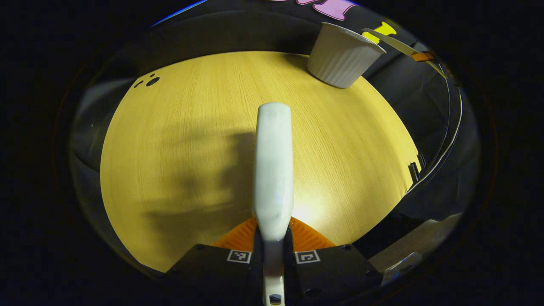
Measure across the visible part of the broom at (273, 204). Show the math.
Real size ≈ 3.0 cm
Edges: (253, 204), (293, 204)
Size in the image = 293 − 253 = 40 px
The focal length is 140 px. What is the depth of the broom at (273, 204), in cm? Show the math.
Distance from the camera = focal length × real size / size in the image = 140 × 3.0 / 40 = 10.5 cm
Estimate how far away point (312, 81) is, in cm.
31.4
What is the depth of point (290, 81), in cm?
29.5
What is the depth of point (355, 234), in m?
0.196
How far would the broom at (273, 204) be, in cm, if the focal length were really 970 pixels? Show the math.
Distance from the camera = focal length × real size / size in the image = 970 × 3.0 / 40 = 72.8 cm
